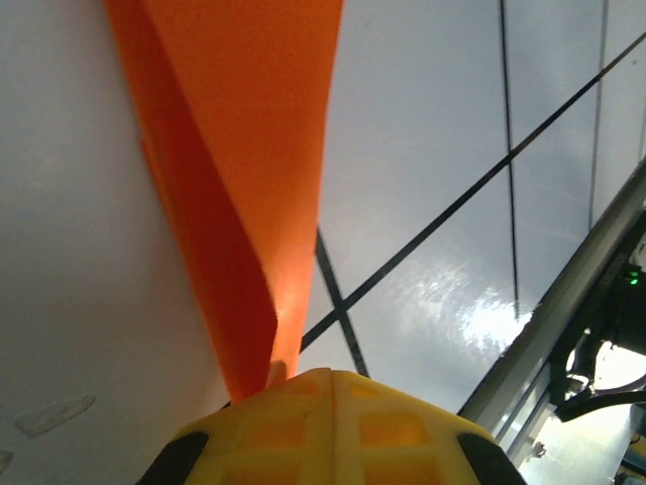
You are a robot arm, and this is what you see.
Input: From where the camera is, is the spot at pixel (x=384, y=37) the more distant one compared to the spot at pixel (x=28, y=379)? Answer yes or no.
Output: Yes.
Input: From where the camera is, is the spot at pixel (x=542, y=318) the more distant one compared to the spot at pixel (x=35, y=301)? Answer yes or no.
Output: Yes.
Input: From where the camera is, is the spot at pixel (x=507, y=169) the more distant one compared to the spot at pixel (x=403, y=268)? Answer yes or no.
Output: Yes.
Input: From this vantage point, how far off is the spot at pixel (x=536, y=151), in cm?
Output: 17.7 cm.
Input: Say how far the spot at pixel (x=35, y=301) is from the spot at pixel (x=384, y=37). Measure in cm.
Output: 9.5 cm.
